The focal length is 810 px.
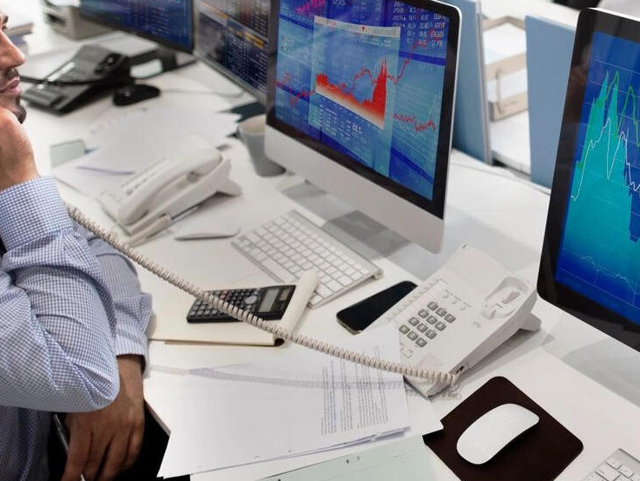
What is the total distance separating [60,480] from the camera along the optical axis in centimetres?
145

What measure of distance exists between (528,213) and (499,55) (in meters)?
0.58

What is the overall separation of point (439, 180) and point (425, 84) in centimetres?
16

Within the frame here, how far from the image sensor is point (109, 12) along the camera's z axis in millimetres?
2474

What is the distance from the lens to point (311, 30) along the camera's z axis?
1.56 metres

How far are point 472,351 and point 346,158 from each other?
1.62ft

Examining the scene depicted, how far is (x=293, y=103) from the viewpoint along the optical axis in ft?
5.46

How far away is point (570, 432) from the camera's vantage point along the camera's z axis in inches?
45.5

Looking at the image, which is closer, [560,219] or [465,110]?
[560,219]

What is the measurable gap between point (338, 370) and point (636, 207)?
21.0 inches

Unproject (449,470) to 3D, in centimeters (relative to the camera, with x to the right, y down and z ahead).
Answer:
(18, 32, 113)

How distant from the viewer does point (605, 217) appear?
112 centimetres

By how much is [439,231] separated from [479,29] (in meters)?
0.47

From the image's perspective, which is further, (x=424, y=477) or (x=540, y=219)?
(x=540, y=219)

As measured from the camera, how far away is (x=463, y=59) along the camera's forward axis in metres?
1.66

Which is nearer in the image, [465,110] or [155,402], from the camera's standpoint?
[155,402]

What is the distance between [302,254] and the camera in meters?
1.60

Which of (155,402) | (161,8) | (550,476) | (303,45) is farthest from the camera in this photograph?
(161,8)

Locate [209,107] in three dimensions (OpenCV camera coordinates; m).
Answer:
(-0.30, -0.37, 2.26)

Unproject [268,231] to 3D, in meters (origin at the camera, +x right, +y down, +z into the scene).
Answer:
(-0.10, -0.02, 1.69)

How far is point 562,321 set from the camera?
53.9 inches

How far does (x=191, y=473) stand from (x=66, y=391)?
22 centimetres

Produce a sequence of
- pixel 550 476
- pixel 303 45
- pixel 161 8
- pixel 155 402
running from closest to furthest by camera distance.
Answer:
pixel 550 476 < pixel 155 402 < pixel 303 45 < pixel 161 8
